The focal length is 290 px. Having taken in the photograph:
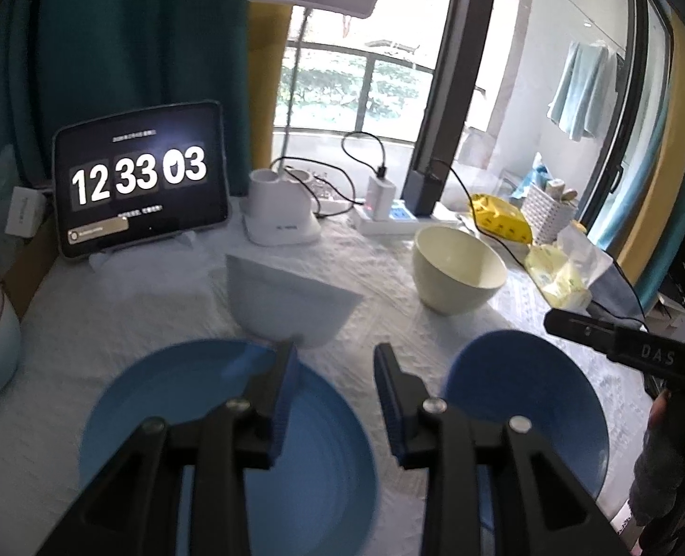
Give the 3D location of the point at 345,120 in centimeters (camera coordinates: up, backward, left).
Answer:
(109.9, -180.8, -2.9)

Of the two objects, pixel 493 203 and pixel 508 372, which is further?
pixel 493 203

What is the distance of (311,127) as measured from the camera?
70.66 inches

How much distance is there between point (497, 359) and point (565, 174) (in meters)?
2.308

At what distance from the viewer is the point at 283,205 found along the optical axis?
0.377 metres

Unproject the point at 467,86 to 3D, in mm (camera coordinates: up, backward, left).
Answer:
(386, -451, -256)

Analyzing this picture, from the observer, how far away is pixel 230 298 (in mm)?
209

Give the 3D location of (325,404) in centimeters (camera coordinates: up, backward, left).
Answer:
(-9.0, -19.2, 1.1)

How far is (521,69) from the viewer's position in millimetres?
1481

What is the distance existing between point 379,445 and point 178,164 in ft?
1.263

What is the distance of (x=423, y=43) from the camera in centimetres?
143.2

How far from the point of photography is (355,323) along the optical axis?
0.969 feet

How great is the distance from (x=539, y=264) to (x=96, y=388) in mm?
606

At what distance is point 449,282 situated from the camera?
0.911 feet

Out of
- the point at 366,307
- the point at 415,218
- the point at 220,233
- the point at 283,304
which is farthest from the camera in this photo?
the point at 415,218

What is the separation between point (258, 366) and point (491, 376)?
0.620ft

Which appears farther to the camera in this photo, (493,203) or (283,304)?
(493,203)

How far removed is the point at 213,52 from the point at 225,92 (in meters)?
0.062

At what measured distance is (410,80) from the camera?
5.441ft

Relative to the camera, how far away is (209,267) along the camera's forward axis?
0.312 m

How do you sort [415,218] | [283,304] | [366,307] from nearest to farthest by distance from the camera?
[283,304] < [366,307] < [415,218]

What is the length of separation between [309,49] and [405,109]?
81.8 centimetres
